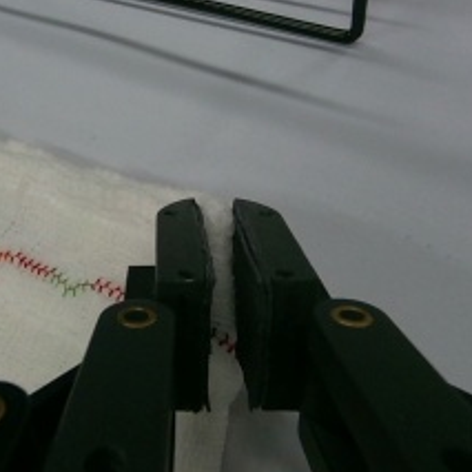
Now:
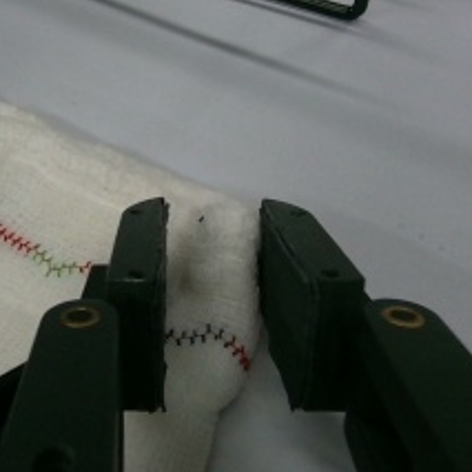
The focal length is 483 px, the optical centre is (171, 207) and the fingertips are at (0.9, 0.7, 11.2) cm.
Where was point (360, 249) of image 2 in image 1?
[373, 260]
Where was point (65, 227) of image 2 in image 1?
[78, 249]
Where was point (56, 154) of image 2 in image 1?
[61, 182]
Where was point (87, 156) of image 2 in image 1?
[88, 181]
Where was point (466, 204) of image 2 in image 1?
[470, 213]
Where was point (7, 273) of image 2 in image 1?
[29, 297]
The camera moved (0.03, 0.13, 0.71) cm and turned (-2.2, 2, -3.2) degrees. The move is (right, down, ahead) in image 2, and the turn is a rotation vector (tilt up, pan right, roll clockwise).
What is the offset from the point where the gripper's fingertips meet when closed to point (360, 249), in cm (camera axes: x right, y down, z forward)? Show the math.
Same point in image 1: (373, 260)
Lens distortion: small, but the shift is too small to rely on once the turn is undone
Depth ~ 11.6 cm
Right of the camera = (x - centre x) * depth / focal length = (360 - 171) * 11.6 / 483 = 4.5 cm
Down from the camera = (y - centre y) * depth / focal length = (249 - 207) * 11.6 / 483 = 1.0 cm
Offset = (right, down, depth) - fingertips = (4.5, 1.0, 11.6) - (0.9, 0.7, 11.2) = (3.6, 0.3, 0.4) cm
Between the fingers? maybe
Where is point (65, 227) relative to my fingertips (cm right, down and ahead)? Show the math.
Same point in image 1: (78, 249)
Lens distortion: small
Corrected for the turn = (78, 249) rotated by (2.2, -2, 3.2) degrees = (59, 225)
Disparity in x = 59 - 65 = -6 px, too small to triangulate
Depth ~ 10.7 cm
Right of the camera = (x - centre x) * depth / focal length = (65 - 171) * 10.7 / 483 = -2.3 cm
Down from the camera = (y - centre y) * depth / focal length = (227 - 207) * 10.7 / 483 = 0.4 cm
Offset = (right, down, depth) - fingertips = (-2.3, 0.4, 10.7) - (0.9, 0.7, 11.2) = (-3.2, -0.3, -0.5) cm
Between the fingers? maybe
